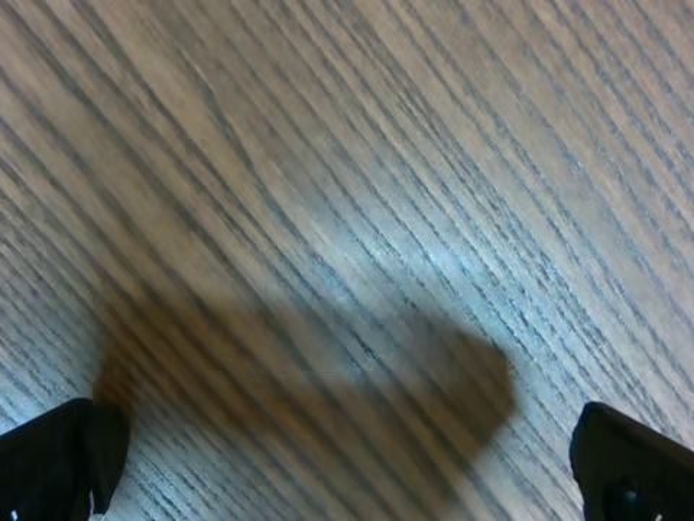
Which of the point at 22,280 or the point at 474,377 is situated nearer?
the point at 22,280

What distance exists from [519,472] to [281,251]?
78 millimetres

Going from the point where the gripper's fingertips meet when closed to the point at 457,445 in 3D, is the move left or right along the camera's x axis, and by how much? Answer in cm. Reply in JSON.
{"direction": "right", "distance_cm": 3.1}

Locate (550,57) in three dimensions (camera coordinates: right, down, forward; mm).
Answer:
(46, -46, 108)

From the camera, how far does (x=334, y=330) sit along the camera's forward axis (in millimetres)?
102

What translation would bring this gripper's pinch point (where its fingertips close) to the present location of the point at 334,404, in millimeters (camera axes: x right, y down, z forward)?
(3, -2, 9)

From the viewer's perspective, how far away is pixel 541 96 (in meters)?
0.108

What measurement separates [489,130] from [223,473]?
0.313 feet

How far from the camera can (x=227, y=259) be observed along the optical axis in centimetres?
9.7

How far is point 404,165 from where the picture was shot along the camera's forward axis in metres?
0.103

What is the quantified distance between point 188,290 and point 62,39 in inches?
2.13

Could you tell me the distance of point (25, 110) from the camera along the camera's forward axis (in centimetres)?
8.7

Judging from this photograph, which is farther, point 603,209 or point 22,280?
point 603,209

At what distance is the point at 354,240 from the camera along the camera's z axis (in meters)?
0.102

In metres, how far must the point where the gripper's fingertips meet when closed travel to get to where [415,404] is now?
0.024

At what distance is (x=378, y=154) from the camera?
0.102m

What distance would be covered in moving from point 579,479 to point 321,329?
0.059m

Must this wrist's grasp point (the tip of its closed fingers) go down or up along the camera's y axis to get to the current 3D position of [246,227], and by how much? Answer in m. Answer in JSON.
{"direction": "up", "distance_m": 0.041}

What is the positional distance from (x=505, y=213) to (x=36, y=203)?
3.88 inches

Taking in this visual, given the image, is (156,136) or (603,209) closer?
(156,136)

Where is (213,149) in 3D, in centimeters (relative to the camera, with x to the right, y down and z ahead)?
(-2.7, -2.3, 9.5)

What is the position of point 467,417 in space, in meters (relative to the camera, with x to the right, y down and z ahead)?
(0.028, 0.036, 0.110)

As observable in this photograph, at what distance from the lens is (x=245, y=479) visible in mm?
101

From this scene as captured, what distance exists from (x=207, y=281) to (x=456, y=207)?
56 mm

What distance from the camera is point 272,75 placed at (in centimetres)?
9.6
